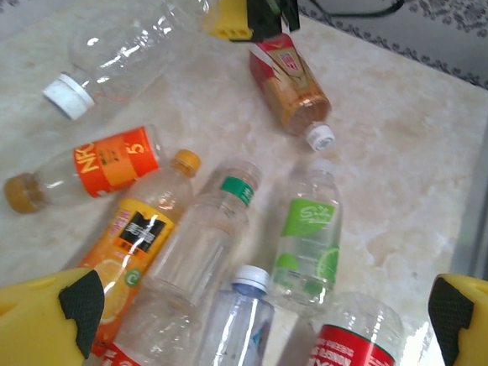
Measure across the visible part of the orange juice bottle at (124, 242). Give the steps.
Actual size ≈ 4.9 cm
Edges: (105, 231), (153, 259)
Size in pixels = √((153 - 105)² + (259 - 231)²) = 56 px
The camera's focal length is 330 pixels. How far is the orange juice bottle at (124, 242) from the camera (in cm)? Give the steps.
Depth = focal length · actual size / size in pixels = 330 · 4.9 / 56 = 28.9 cm
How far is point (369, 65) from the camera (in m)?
0.540
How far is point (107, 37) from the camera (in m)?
0.270
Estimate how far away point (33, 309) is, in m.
0.068
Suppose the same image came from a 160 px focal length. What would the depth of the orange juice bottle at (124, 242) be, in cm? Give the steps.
Depth = focal length · actual size / size in pixels = 160 · 4.9 / 56 = 14.0 cm
